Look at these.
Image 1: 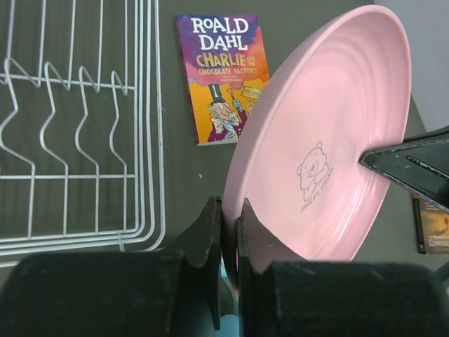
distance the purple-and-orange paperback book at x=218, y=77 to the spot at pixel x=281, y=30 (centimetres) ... 17.4
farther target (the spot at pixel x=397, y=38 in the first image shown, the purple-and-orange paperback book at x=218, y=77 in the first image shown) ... purple-and-orange paperback book at x=218, y=77 in the first image shown
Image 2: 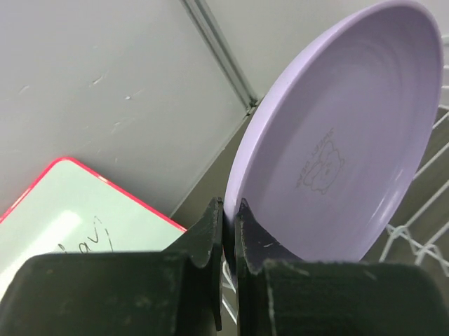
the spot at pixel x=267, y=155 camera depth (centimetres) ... 14.2
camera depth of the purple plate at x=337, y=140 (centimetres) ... 17.9
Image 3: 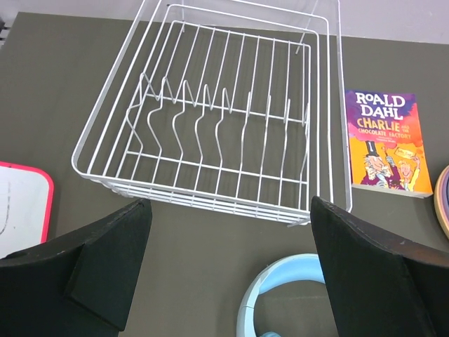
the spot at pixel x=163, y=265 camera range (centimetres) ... 35.7
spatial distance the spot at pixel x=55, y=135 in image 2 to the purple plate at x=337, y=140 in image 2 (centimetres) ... 44.0
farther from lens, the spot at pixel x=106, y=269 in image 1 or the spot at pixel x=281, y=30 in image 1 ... spot at pixel x=281, y=30 in image 1
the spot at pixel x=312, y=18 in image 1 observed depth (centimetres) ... 51.3
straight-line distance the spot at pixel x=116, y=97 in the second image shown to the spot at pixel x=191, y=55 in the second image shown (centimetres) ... 17.9
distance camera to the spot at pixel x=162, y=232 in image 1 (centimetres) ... 34.1
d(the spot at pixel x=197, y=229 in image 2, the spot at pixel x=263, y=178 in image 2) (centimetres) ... 6.1
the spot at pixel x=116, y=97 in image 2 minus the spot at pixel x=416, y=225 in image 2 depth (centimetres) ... 16.6
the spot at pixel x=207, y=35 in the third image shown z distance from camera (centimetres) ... 55.0
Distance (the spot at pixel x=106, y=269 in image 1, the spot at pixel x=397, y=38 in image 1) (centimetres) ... 19.9
